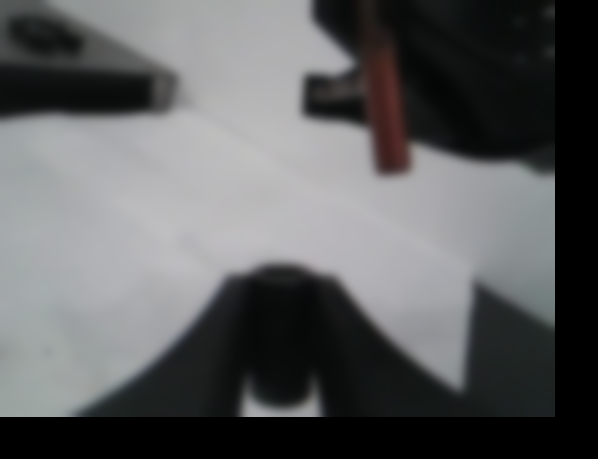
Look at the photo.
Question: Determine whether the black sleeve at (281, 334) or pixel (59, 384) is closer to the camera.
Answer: The black sleeve at (281, 334).

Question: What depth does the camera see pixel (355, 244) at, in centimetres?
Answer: 59.4 cm.

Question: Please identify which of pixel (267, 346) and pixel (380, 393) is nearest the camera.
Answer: Pixel (380, 393).

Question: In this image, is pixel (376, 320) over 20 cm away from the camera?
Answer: Yes.

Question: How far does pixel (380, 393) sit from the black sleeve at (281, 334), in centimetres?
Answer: 4.3 cm.

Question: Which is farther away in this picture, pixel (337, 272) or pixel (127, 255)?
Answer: Pixel (337, 272).

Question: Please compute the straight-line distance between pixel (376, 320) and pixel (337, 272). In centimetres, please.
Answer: 7.6 cm.

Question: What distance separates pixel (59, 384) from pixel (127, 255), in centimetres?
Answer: 14.2 cm.

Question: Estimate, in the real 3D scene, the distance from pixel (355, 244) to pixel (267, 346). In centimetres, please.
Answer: 50.2 cm.

